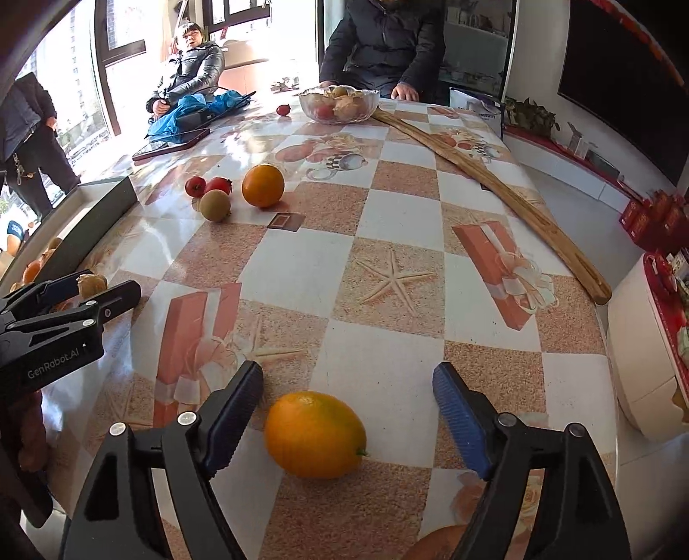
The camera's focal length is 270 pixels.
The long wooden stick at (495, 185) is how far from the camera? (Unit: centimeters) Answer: Approximately 21.2 cm.
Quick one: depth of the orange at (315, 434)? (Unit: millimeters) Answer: Approximately 80 mm.
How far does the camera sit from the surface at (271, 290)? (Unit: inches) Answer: Approximately 5.9 in.
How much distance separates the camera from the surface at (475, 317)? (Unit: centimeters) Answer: Approximately 13.9 cm.
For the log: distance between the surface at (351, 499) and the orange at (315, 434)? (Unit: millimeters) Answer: Approximately 39 mm.
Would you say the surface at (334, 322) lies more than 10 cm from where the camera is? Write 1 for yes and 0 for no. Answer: 1
